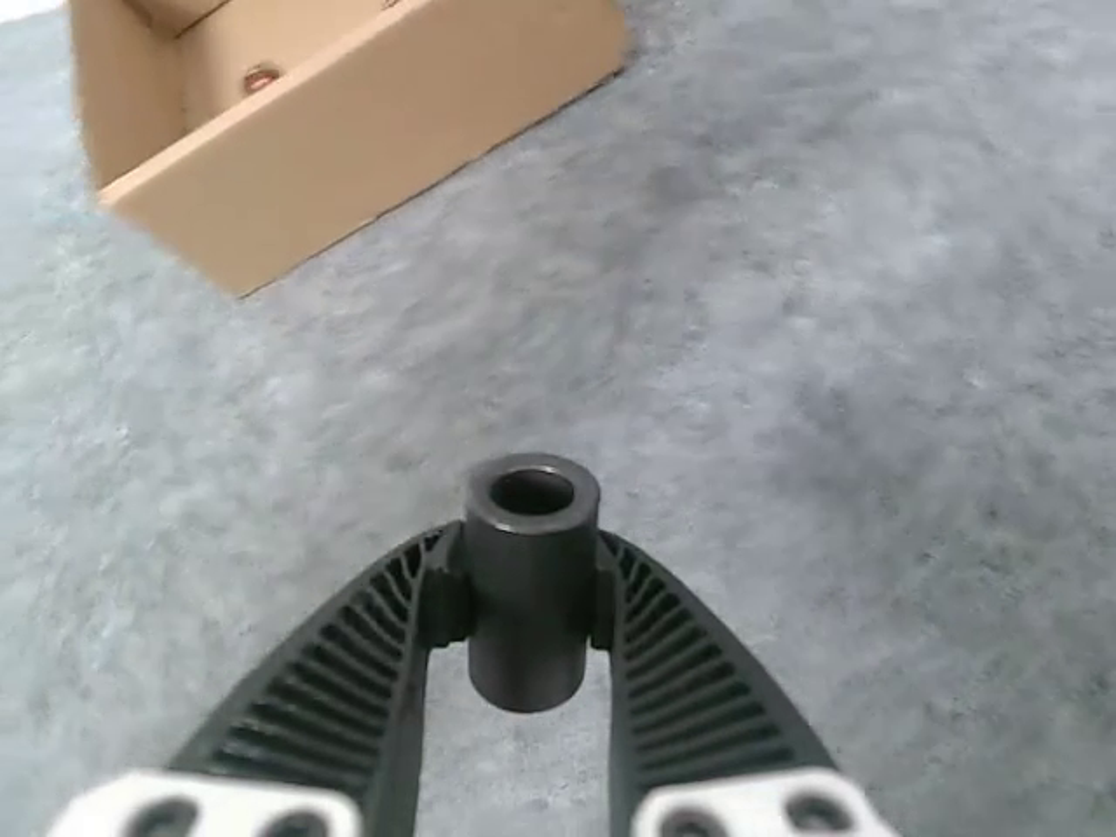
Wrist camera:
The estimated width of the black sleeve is two centimetres.
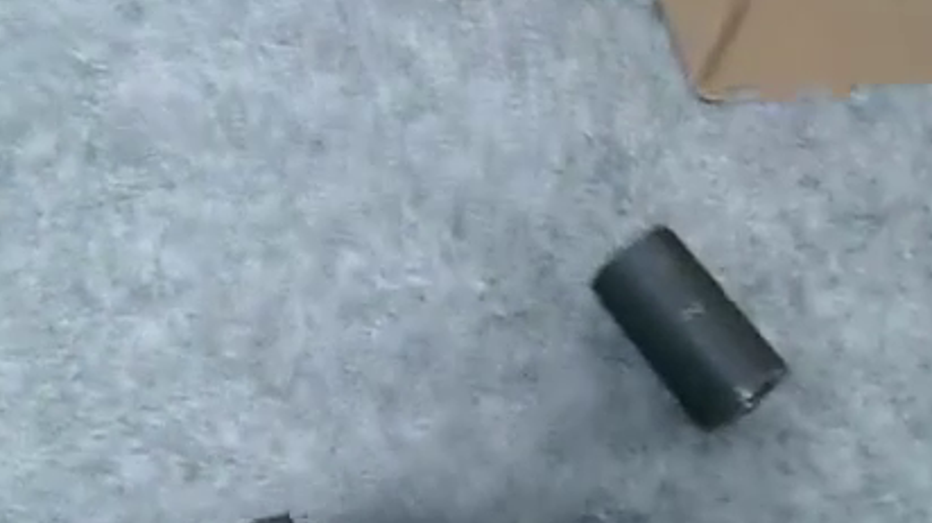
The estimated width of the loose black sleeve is two centimetres.
